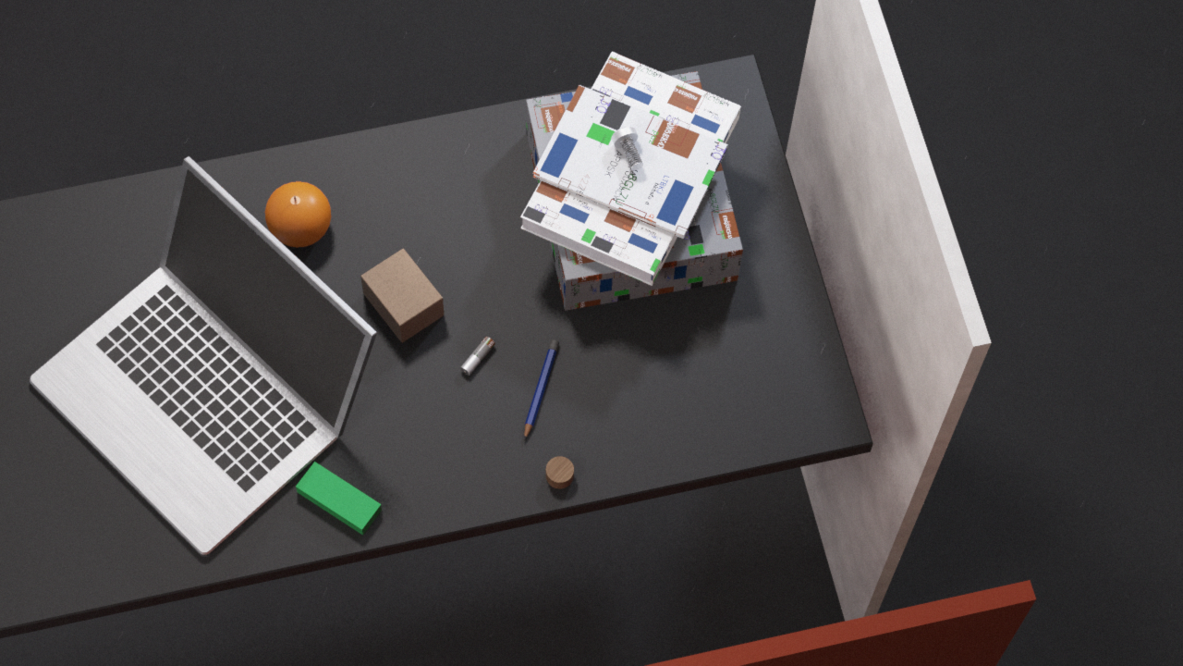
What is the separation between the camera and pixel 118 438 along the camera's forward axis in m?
2.780

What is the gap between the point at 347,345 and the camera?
2.686m

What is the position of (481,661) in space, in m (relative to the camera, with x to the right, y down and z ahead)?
(-0.163, 0.485, 3.541)

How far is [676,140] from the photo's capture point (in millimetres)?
2831

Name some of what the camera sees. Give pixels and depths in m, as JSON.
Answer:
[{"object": "laptop", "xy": [213, 370], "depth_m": 2.817}, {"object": "box", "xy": [402, 295], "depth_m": 2.822}]

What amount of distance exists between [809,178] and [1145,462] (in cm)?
84.7

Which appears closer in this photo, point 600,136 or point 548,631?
point 600,136

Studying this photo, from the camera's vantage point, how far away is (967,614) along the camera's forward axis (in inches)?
90.24

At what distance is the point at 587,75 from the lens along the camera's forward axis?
3958mm

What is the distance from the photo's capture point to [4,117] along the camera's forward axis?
390.2 cm

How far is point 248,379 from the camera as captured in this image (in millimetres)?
2813

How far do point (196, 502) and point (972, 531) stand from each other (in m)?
1.368

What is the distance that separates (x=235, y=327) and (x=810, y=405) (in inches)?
26.88

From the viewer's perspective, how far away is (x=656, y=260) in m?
2.776

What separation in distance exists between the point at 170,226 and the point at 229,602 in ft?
3.021

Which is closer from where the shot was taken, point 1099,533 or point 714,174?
point 714,174

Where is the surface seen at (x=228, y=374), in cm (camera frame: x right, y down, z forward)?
(-42.6, 4.8, 281.6)
